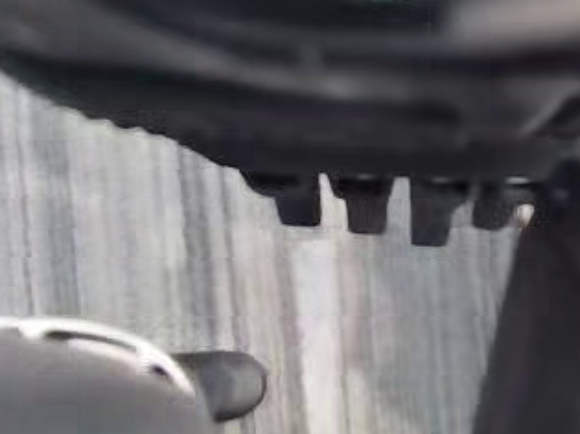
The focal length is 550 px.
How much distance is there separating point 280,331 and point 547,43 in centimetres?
56.7

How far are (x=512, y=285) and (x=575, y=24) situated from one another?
1.52 inches

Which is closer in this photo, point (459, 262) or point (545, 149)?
point (545, 149)

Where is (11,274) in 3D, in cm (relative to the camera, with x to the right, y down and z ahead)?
(-26.4, 5.9, 59.3)

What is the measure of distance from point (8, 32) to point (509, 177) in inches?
1.99

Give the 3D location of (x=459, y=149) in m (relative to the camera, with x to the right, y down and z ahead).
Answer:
(0.017, -0.007, 0.054)

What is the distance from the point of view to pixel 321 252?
0.60 m

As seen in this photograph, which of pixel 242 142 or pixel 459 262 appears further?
pixel 459 262

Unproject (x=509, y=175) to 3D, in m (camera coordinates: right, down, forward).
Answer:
(0.024, -0.005, 0.057)

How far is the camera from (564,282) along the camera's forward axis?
4.9 centimetres

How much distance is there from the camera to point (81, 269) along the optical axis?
1.951 feet

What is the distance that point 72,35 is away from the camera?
2.17 inches

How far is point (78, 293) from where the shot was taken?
1.944 ft

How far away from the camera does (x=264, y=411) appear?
586 millimetres

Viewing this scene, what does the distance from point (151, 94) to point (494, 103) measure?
0.03m

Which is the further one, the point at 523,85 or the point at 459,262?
the point at 459,262

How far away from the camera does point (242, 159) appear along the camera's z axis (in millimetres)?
69

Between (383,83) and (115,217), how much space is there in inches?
22.78

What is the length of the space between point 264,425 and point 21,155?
36.3cm

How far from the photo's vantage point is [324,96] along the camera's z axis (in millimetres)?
52

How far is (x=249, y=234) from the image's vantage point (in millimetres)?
601
